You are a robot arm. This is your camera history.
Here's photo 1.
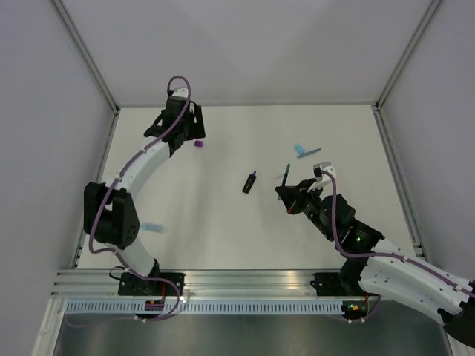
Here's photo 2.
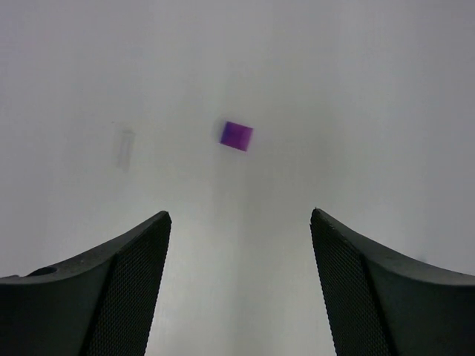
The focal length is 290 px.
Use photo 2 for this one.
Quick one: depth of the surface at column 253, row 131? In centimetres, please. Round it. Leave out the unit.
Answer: 33
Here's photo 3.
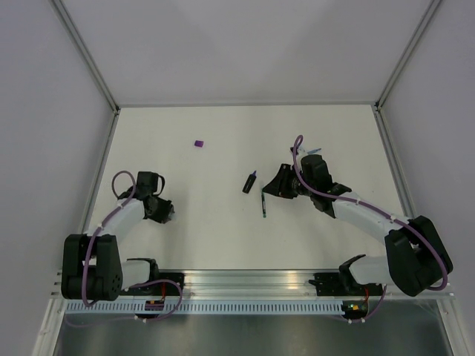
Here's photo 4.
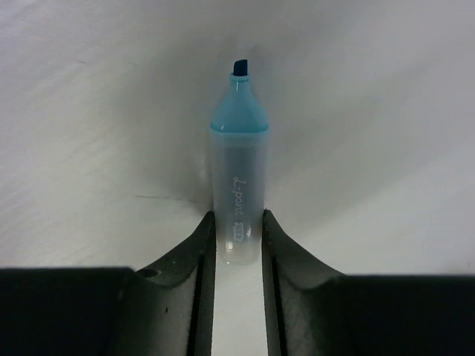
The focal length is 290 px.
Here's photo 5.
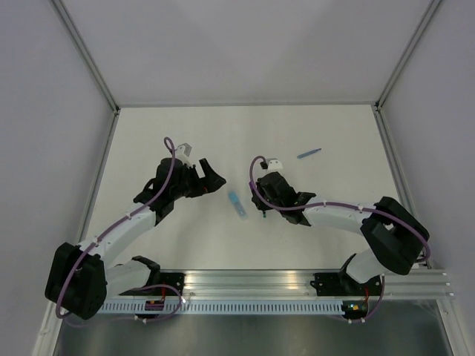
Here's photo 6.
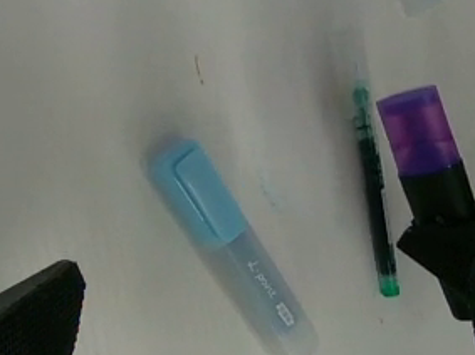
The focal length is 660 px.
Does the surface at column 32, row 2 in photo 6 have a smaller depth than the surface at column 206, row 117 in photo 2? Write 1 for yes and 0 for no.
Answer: 1
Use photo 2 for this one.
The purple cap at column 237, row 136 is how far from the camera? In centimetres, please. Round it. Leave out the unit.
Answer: 32
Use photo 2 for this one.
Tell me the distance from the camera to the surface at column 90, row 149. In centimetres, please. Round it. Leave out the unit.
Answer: 32
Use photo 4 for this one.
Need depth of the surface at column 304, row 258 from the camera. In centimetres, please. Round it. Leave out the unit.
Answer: 9
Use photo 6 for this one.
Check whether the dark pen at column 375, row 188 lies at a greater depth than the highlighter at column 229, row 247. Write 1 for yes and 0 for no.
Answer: 1
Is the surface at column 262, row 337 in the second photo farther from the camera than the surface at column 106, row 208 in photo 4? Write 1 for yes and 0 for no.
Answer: 1
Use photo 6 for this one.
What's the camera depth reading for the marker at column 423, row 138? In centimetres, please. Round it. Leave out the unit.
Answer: 26
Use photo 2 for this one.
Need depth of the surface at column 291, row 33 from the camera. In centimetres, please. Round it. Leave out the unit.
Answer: 34
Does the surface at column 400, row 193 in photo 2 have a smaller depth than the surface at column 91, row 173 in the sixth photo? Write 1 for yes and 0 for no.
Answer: 0
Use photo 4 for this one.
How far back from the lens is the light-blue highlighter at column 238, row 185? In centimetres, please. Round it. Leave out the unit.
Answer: 12
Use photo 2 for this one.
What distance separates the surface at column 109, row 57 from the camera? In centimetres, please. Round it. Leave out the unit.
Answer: 32
